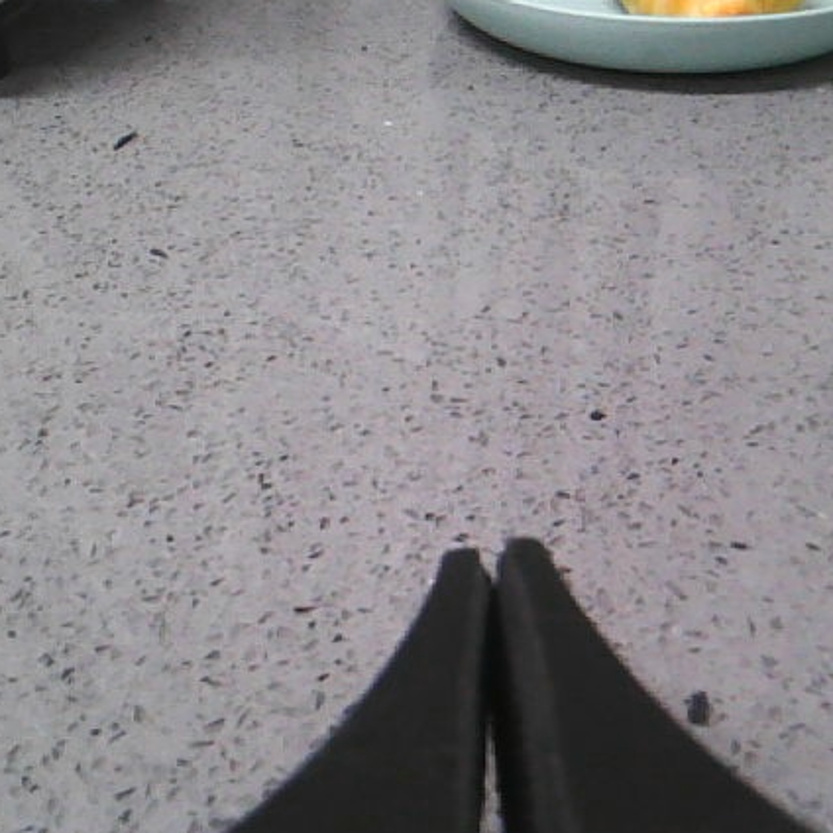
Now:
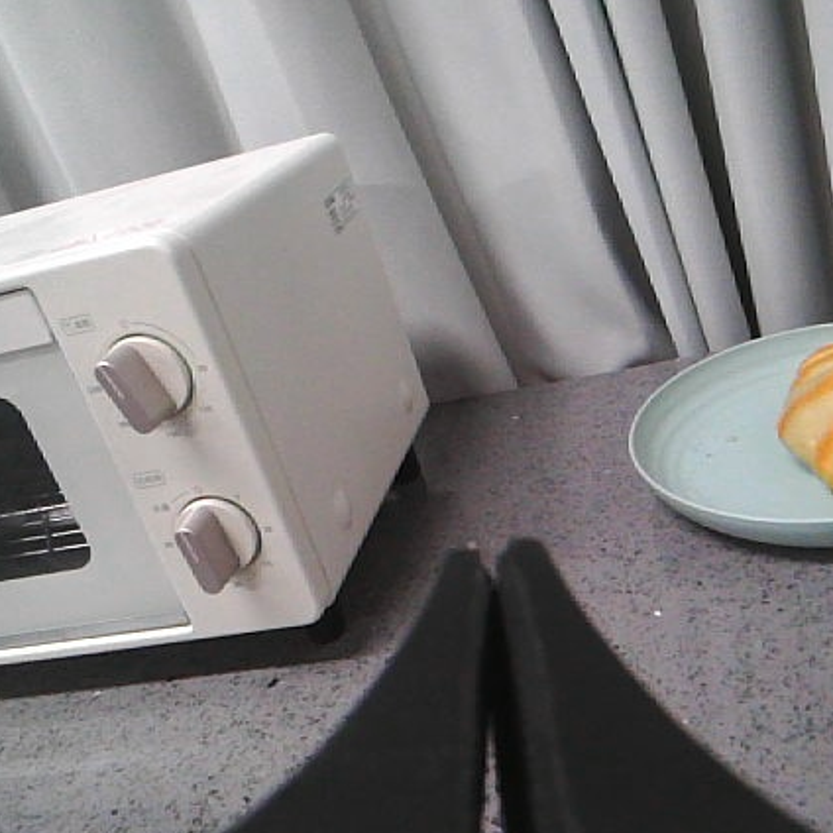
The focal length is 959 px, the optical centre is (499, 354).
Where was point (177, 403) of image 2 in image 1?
out of view
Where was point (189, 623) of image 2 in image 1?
out of view
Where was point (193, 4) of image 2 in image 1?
out of view
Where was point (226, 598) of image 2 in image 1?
out of view
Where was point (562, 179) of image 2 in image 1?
out of view
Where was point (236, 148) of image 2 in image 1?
out of view
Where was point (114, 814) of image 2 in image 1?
out of view
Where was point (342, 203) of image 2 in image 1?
out of view
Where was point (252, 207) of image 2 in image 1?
out of view
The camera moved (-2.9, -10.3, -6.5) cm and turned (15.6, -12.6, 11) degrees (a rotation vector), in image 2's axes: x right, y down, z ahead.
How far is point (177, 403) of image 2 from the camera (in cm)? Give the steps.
In image 1: out of view, so can't triangulate
Estimated depth ≈ 38.8 cm
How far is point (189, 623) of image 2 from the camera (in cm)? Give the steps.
In image 1: out of view, so can't triangulate
Estimated depth ≈ 43.9 cm
